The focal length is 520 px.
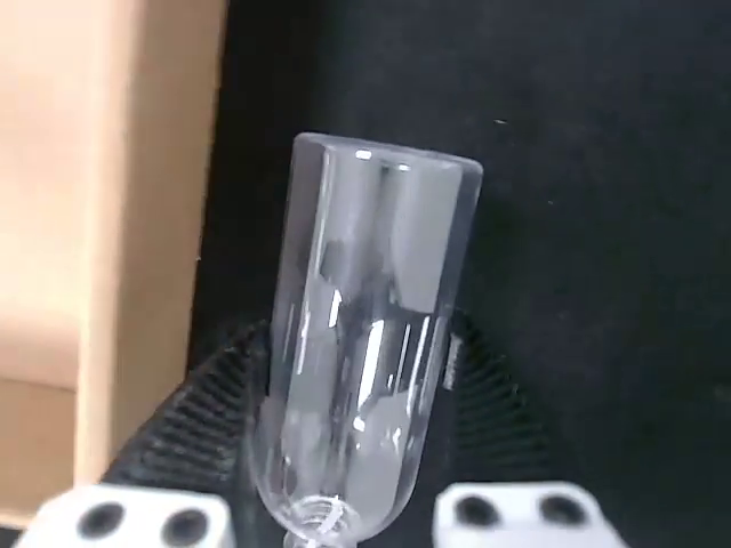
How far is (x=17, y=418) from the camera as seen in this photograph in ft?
0.475

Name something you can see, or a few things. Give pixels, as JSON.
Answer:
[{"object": "bottle", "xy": [366, 309]}]

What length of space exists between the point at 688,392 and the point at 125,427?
158 mm

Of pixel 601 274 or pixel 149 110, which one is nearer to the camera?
pixel 149 110

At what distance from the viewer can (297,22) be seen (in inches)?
5.32

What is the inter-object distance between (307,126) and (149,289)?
0.061 meters

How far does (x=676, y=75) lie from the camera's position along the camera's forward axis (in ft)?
0.448

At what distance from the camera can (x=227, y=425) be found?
0.098m

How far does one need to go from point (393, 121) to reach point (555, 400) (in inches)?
3.84

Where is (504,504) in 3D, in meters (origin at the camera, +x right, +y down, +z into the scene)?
(0.022, 0.036, 0.078)

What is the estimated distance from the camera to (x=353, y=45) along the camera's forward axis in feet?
0.447

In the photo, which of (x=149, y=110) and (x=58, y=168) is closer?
(x=149, y=110)

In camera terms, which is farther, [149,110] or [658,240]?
[658,240]

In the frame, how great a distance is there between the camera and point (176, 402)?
3.96 inches

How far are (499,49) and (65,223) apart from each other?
12.8cm

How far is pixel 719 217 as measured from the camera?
146 millimetres

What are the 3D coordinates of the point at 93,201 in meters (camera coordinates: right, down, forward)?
(-0.047, -0.012, 0.093)

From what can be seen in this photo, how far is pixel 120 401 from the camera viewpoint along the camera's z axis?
0.108 m
